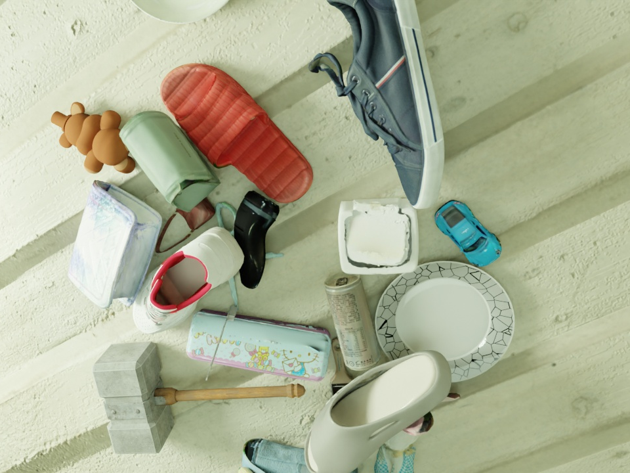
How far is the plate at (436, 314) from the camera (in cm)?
86.0
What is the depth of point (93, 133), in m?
0.824
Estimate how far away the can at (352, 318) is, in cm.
86.6
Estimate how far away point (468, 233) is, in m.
0.791
